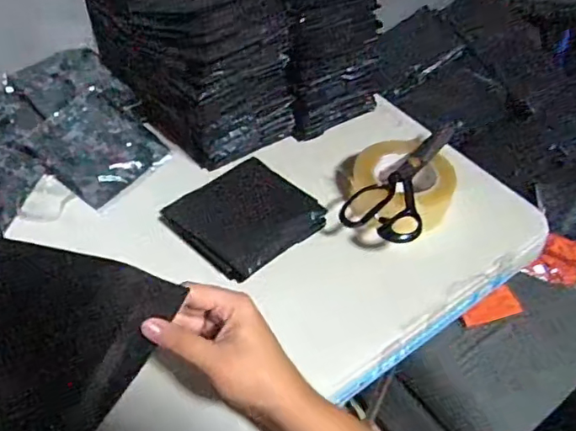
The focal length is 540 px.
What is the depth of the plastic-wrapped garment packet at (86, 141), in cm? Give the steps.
Edge pixels: (38, 158), (119, 91)
Actual span: about 13.4 cm
Span in pixels = sqrt((119 - 38)^2 + (158 - 91)^2) = 105 px
Distance = focal length * actual span / span in pixels = 540 * 13.4 / 105 = 68.9 cm
